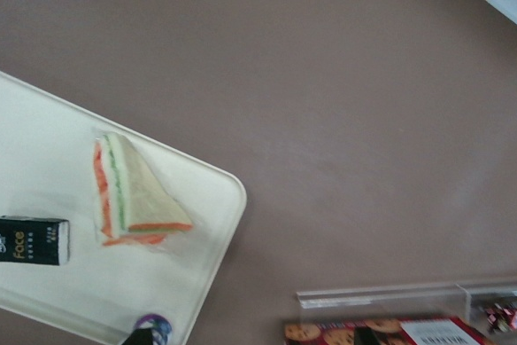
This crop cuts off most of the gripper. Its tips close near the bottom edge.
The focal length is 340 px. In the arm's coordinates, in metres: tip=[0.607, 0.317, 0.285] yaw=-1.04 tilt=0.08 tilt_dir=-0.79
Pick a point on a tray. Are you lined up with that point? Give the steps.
Tray: pixel (53, 284)
Going straight down, the gripper lands at: (253, 229)
Offset right in the picture ≈ -0.259 m
Offset up in the picture ≈ -0.062 m
Picture right, in the arm's axes = (cos(yaw), sin(yaw)) = (cos(-1.04), sin(-1.04)) = (0.506, -0.862)
Picture up, in the arm's axes = (-sin(yaw), cos(yaw)) = (0.862, 0.506)
Move = offset right * picture right + offset up * picture up = -0.259 * (0.506, -0.862) + (-0.062) * (0.862, 0.506) = (-0.184, 0.192) m
Goal = tip + move = (0.607, 0.317) + (-0.184, 0.192) = (0.423, 0.509) m
Length of the move = sqrt((-0.184)^2 + 0.192^2) = 0.266 m
Lined up (within 0.02 m)? 0.266 >= 0.02, so no
